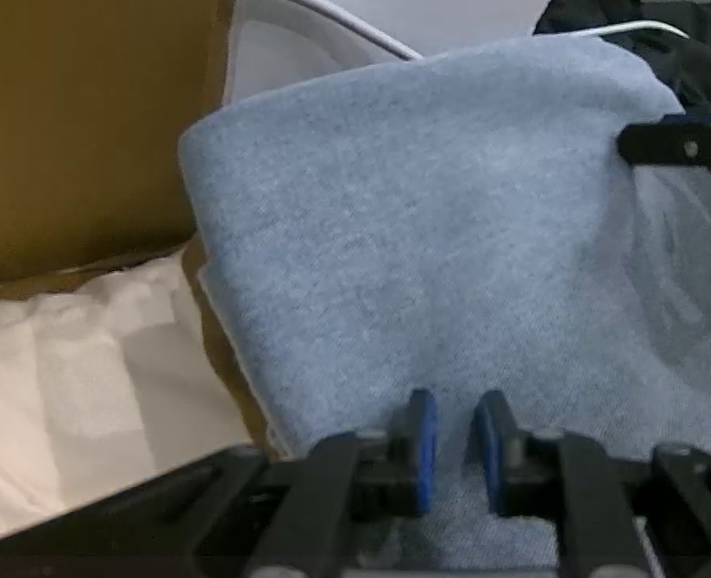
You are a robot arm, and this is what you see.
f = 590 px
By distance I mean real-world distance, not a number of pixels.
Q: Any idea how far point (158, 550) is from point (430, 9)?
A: 27.7 cm
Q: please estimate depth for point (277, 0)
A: 23.1 cm
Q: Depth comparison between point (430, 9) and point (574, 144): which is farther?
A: point (430, 9)
